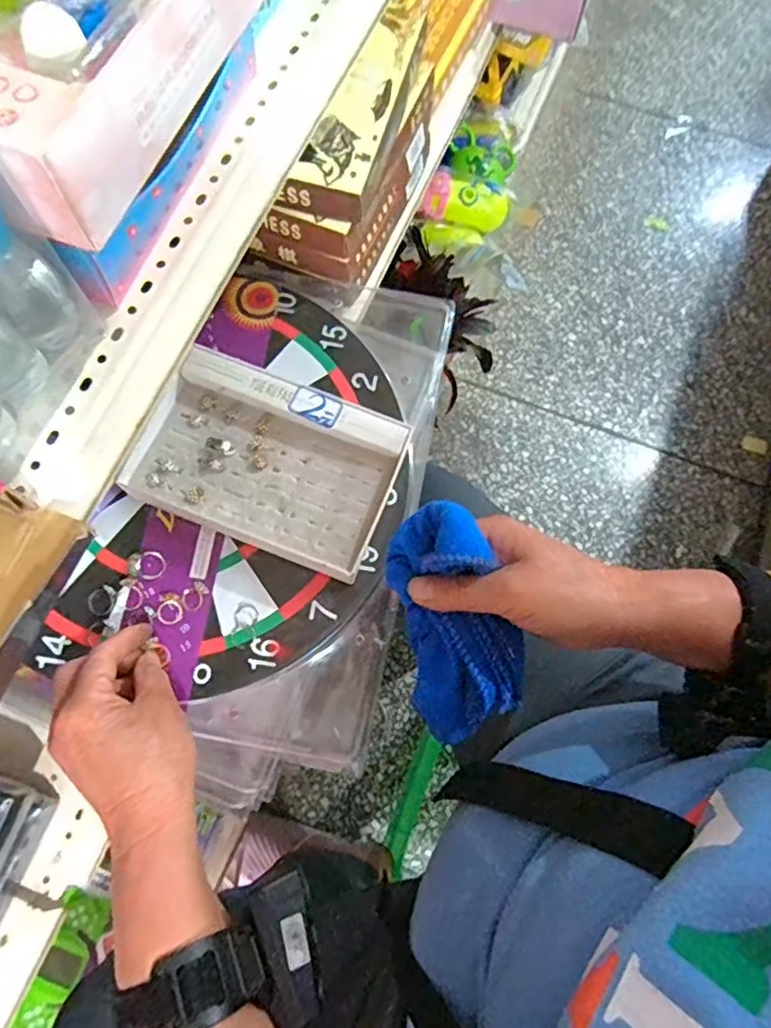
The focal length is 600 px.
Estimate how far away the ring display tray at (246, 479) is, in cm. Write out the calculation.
Endpoints: (149, 419), (383, 512)
Physical size: about 18.8 cm
Size in pixels = sqrt((383 - 149)^2 + (512 - 419)^2) = 252 px
Distance = focal length * physical size / size in pixels = 600 * 18.8 / 252 = 44.8 cm
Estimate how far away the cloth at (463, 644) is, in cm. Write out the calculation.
Endpoints: (431, 501), (480, 727)
Physical size: about 13.1 cm
Size in pixels = sqrt((480 - 431)^2 + (727 - 501)^2) = 231 px
Distance = focal length * physical size / size in pixels = 600 * 13.1 / 231 = 34.0 cm
